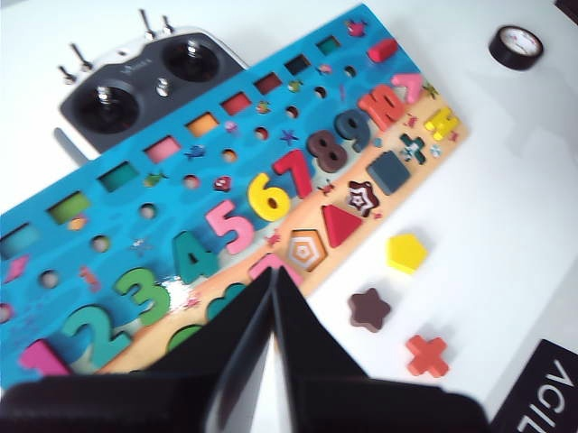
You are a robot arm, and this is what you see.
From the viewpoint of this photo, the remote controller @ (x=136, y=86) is 342 mm away.
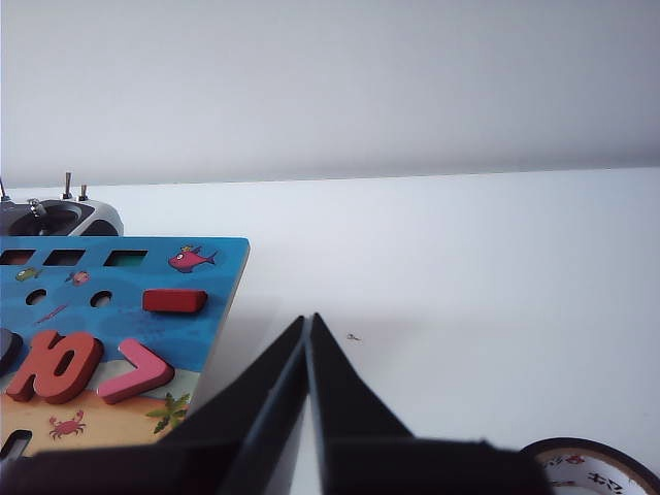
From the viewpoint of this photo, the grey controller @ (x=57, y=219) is 387 mm away.
